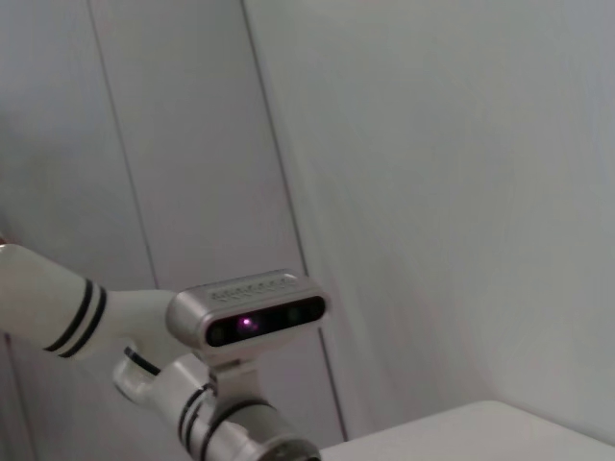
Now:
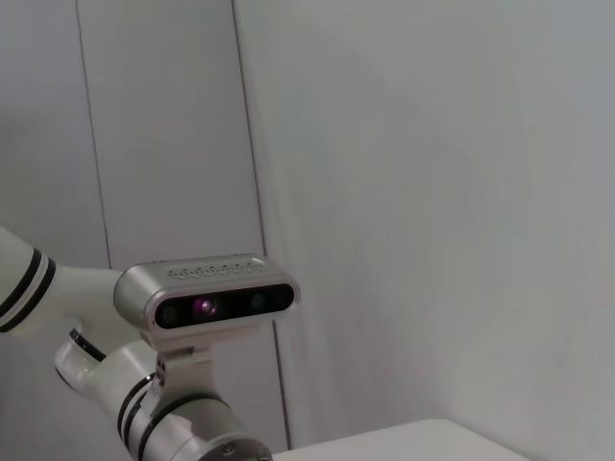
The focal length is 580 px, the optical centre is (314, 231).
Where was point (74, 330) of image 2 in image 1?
[128, 348]
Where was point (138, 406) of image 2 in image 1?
[196, 415]
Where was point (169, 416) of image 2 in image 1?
[225, 423]
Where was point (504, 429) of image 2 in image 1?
[546, 402]
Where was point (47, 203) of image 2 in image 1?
[87, 224]
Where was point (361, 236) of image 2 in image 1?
[389, 226]
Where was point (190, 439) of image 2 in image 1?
[246, 443]
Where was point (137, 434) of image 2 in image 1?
[198, 440]
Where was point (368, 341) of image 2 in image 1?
[406, 327]
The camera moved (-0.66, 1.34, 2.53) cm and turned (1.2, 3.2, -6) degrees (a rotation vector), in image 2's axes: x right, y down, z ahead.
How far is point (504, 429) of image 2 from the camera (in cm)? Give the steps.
Same point in image 1: (546, 402)
Lens distortion: small
With the camera's turn undone = (546, 402) rotated by (-1.2, -3.2, 6) degrees = (491, 433)
Parallax in x = 491 - 504 = -13 px
Pixels from centre = 491 - 314 = 177 px
Depth = (focal length · move right - pixels from centre · move ahead) / parallax = (580 · (-0.66) - 177 · 2.53) / (-13) = (-382.8 - 447.81) / (-13) = -830.61 / (-13) = 63.9 cm
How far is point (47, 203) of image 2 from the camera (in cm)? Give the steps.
Same point in image 1: (87, 224)
Lens distortion: small
With the camera's turn undone = (87, 224) rotated by (-1.2, -3.2, 6) degrees = (50, 210)
Parallax in y = 210 - 203 = 7 px, too small to triangulate
Depth by eye ≈ 105.6 cm
